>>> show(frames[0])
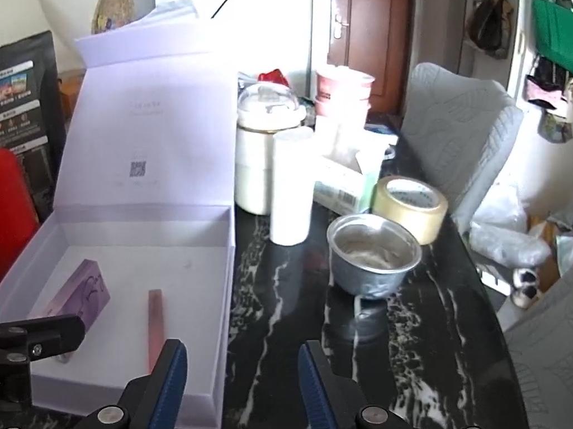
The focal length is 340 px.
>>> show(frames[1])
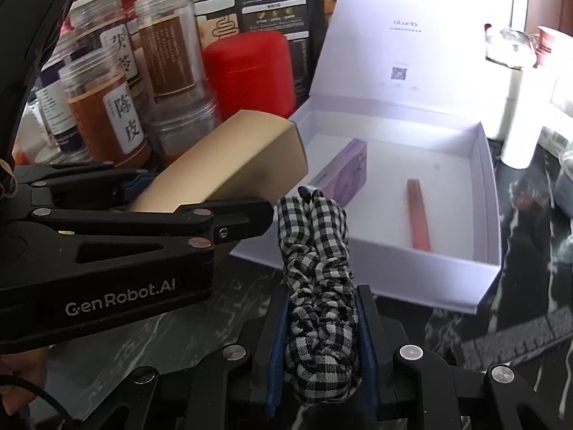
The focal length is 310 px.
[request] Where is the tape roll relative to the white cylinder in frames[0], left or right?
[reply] right
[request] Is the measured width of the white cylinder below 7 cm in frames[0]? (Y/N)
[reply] Y
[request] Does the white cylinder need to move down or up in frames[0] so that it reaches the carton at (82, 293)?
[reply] down
